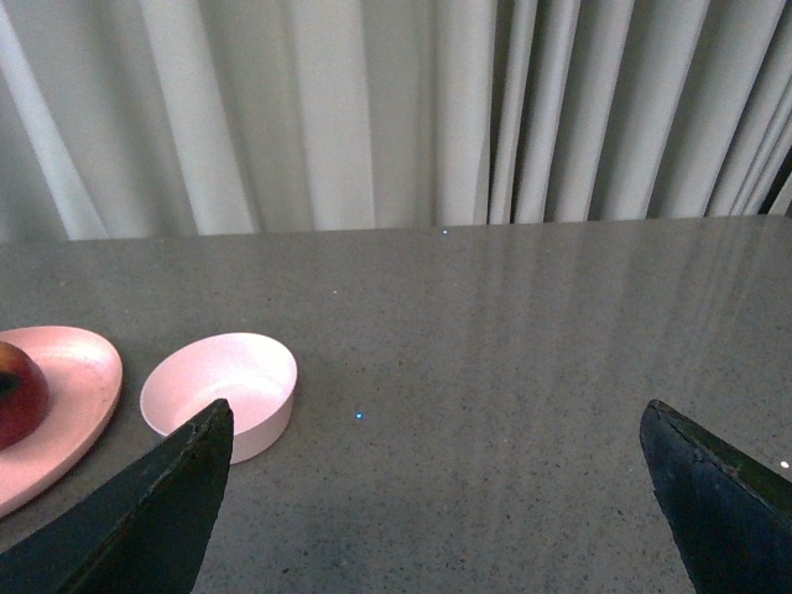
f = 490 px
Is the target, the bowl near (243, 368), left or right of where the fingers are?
Left
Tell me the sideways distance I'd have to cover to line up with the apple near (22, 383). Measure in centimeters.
Left by 29.8 cm
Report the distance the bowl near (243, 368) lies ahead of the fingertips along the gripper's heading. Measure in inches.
Approx. 10.8 in
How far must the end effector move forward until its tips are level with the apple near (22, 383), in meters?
Approx. 0.219 m
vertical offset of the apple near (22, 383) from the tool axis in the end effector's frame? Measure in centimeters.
Down by 17.3 cm
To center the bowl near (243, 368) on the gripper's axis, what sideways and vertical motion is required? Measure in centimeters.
Left by 14.5 cm and down by 20.0 cm
